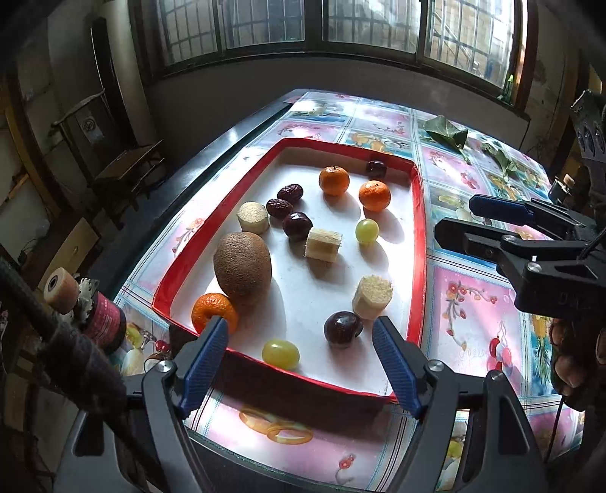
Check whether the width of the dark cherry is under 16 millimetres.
no
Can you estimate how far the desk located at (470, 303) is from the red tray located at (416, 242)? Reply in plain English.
The desk lies at a distance from the red tray of about 85 millimetres.
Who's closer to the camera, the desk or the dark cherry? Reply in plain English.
When the desk and the dark cherry are compared by distance to the camera, the closer is the dark cherry.
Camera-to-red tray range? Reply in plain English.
Along the camera's viewing axis, the red tray is 209 millimetres out.
